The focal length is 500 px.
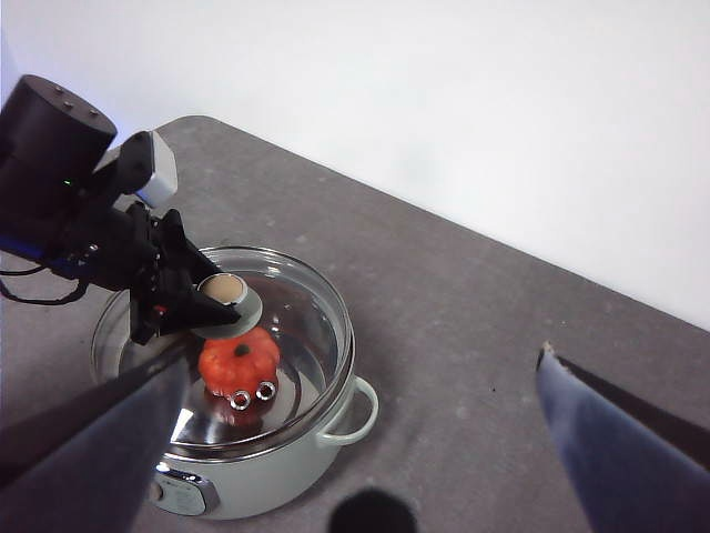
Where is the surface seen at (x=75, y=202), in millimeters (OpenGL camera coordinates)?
(-200, 43, -350)

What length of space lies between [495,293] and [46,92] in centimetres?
61.7

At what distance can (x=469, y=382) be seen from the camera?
2.104 feet

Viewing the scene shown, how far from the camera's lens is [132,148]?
363mm

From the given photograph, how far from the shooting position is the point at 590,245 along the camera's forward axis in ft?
2.55

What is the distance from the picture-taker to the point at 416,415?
59.9cm

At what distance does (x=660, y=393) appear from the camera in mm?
653

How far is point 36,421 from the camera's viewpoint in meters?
0.09

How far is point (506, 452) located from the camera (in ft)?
1.89

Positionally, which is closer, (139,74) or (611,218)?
(611,218)

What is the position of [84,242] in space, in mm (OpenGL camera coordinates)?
(-201, 16, -362)

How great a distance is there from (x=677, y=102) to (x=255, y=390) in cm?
60.1

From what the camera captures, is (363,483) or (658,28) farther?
(658,28)

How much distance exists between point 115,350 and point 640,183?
0.68m

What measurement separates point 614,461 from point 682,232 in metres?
0.72

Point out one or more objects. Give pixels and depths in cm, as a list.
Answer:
- orange ribbed pumpkin (239, 358): 50.9 cm

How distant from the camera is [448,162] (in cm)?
83.0

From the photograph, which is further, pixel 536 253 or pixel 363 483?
pixel 536 253
